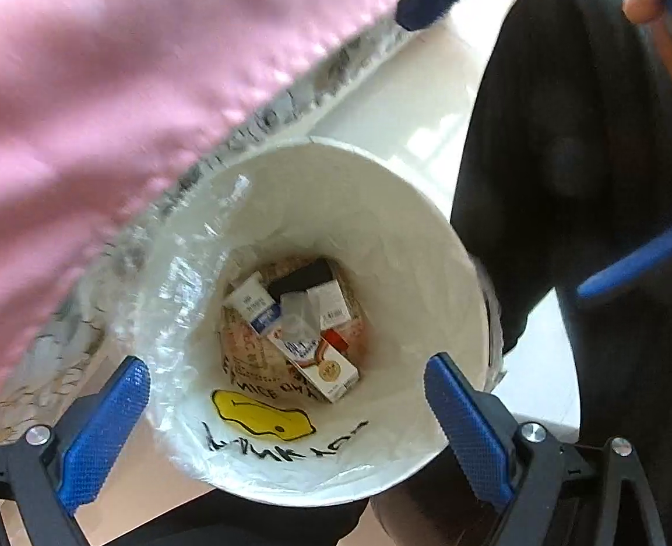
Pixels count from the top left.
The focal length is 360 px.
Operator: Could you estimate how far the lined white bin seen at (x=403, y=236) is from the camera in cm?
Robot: 29.4 cm
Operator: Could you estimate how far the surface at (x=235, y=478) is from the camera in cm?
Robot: 20.4 cm
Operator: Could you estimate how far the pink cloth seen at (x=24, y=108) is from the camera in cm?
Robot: 5.1 cm
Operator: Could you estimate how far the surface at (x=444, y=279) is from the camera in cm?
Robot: 26.9 cm
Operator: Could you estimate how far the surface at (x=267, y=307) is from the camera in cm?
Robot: 44.3 cm
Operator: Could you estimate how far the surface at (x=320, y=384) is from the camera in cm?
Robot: 41.6 cm
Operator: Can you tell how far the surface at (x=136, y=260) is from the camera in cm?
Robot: 19.5 cm
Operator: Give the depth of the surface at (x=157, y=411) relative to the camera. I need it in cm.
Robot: 17.8 cm
